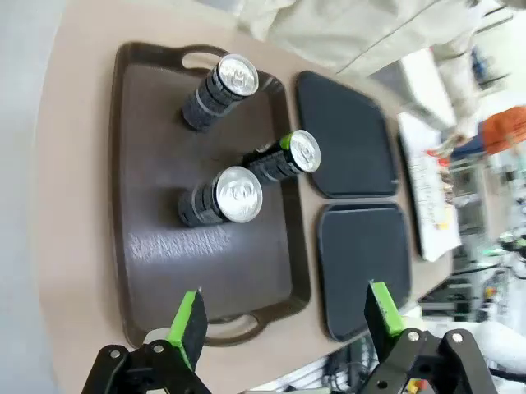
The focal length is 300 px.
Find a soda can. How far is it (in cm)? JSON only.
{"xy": [294, 155], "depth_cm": 34.3}
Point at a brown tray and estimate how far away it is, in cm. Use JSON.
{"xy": [249, 268], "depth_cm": 42.2}
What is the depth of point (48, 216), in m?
0.269
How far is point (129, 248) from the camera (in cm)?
32.3
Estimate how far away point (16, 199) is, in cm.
24.5
